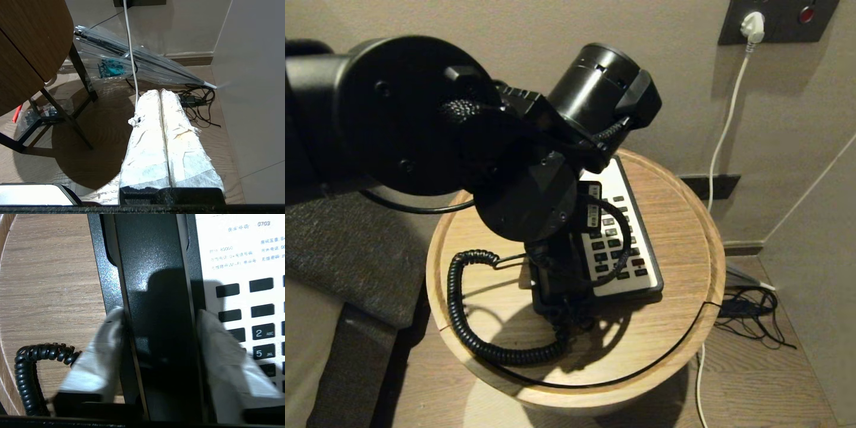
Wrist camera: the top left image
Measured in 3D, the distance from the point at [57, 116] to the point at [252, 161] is 0.712 m.
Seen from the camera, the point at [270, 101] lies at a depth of 0.453 m.
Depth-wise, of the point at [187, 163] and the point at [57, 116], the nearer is the point at [187, 163].
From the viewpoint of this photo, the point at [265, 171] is 0.484 m away.
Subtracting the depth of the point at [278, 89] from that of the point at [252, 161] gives 0.119 m.
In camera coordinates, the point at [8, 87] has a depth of 0.298 m.
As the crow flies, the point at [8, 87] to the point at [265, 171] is 0.592 m.
